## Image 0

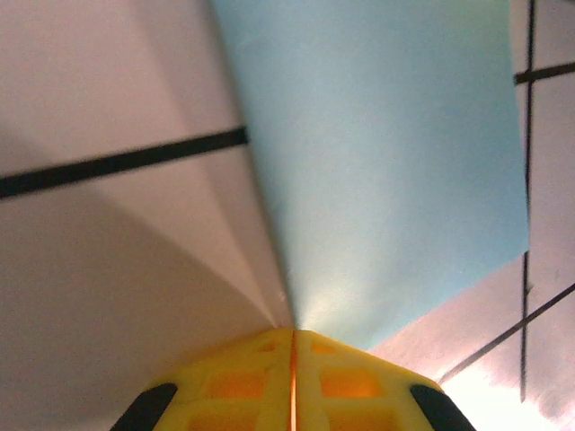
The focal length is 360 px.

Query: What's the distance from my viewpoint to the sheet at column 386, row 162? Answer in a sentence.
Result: Its depth is about 3.9 inches.
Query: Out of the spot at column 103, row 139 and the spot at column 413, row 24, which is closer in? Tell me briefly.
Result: the spot at column 103, row 139
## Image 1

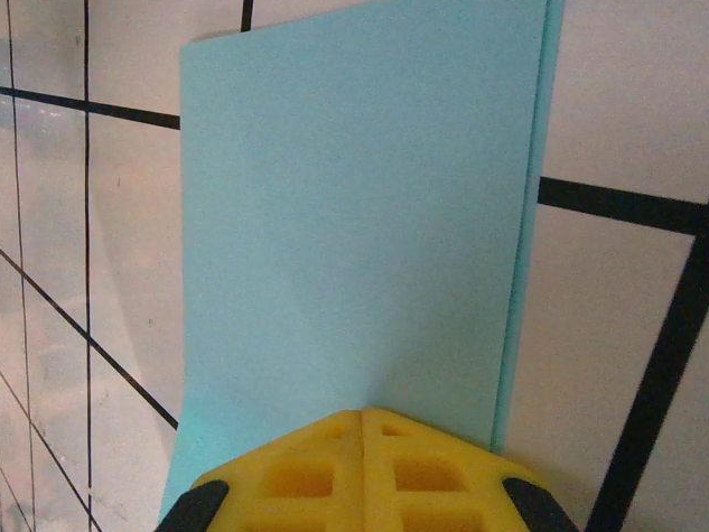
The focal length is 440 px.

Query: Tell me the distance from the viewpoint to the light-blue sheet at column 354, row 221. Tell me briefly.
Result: 3.1 inches from the camera.
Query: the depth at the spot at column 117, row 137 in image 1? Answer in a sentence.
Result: I'd say 5.3 inches.
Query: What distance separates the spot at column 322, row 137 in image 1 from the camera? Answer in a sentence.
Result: The camera is 3.2 inches from the spot at column 322, row 137 in image 1.
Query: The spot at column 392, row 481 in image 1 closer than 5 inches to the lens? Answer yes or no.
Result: Yes
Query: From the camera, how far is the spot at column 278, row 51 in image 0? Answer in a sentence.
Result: That's 3.1 inches.
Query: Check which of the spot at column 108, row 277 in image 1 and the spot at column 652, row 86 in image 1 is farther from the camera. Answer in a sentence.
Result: It would be the spot at column 108, row 277 in image 1.
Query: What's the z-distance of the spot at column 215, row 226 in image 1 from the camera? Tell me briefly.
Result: 4.2 inches, roughly.
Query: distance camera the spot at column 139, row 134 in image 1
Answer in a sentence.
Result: It's about 5.0 inches away.
